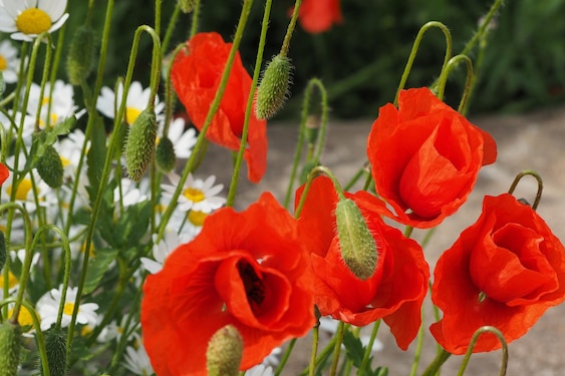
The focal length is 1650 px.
What's the overall length of the white daisy flower @ (131, 101)? Measure in millimeters.
31 millimetres.
Let me know the length of the red poppy flower @ (228, 291). Measure in millimeters.
I'd guess 60 millimetres.
